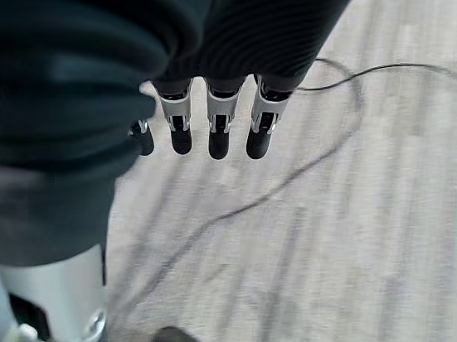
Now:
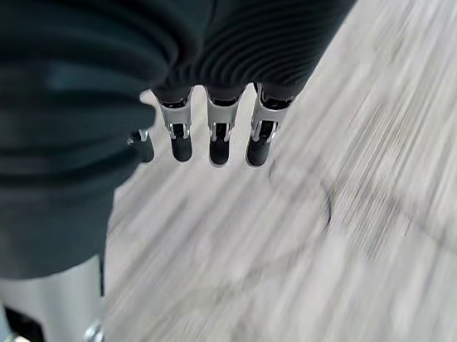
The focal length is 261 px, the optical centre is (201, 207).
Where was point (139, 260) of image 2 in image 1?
[155, 223]
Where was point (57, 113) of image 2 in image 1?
on the gripper
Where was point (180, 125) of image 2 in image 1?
on the gripper
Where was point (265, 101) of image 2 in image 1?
on the gripper
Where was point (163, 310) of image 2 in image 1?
[198, 269]
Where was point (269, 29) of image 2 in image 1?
on the gripper
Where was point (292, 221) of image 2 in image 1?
[316, 130]
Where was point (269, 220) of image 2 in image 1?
[289, 137]
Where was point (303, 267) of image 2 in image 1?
[344, 176]
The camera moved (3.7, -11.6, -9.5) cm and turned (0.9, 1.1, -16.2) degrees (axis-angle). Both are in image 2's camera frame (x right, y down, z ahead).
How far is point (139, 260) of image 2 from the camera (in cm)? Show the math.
Same point in image 1: (155, 223)
Lens distortion: small
Without the rotation = (155, 223) rotated by (-0.9, -1.1, 16.2) degrees = (147, 213)
Shift in y = 213 - 260 = -47 px
Pixels from centre = 213 - 207 = 6 px
Depth = (focal length * move down - pixels from centre * move ahead) / shift = (261 * (-11.6) - 6 * (-9.5)) / (-47) = (-3027.6 - (-57)) / (-47) = -2970.6 / (-47) = 63.2 cm
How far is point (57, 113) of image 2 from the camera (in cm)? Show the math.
Same point in image 1: it moves with the camera, so can't triangulate
Estimated depth ~ 4.8 cm
